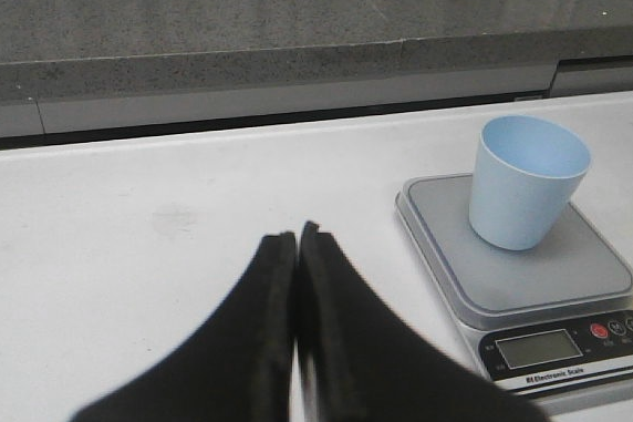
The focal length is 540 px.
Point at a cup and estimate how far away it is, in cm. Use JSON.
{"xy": [532, 162], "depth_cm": 41.5}
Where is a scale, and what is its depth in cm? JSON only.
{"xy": [550, 317], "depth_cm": 38.7}
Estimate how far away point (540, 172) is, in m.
0.410
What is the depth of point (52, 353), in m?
0.375
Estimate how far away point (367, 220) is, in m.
0.492
